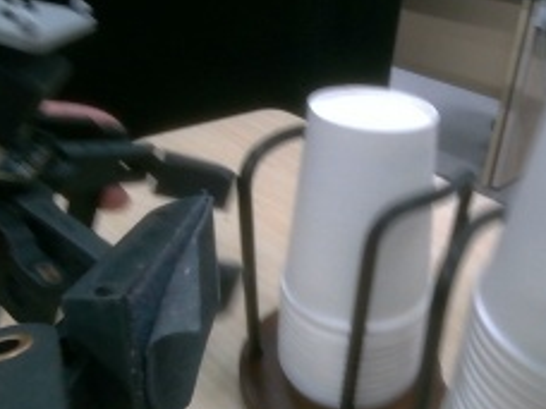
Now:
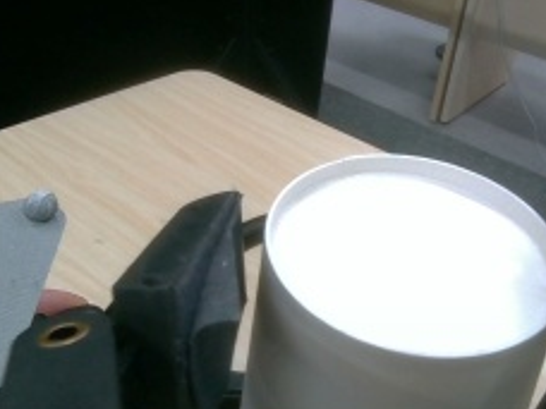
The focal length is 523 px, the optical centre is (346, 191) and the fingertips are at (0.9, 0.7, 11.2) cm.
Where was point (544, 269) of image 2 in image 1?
[428, 116]
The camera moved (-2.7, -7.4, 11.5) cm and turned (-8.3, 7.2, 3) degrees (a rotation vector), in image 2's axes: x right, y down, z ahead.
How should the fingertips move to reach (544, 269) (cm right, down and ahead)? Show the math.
In image 1: (428, 116)
Lens distortion: small
Corrected for the turn = (428, 116) rotated by (8.3, -7.2, -3) degrees = (357, 35)
Parallax in y = 35 - 269 = -234 px
Pixels from centre = 35 - 191 = -156 px
Depth = (focal length * move down - pixels from centre * move ahead) / parallax = (523 * (-7.4) - (-156) * 11.5) / (-234) = (-3870.2 - (-1794)) / (-234) = -2076.2 / (-234) = 8.9 cm
Right of the camera = (x - centre x) * depth / focal length = (544 - 346) * 8.9 / 523 = 3.4 cm
Down from the camera = (y - centre y) * depth / focal length = (269 - 191) * 8.9 / 523 = 1.3 cm
From the fingertips = (right, down, depth) - fingertips = (3.4, 1.3, 8.9) - (0.9, 0.7, 11.2) = (2.5, 0.6, -2.3) cm
Would the fingertips close on that exact spot? maybe
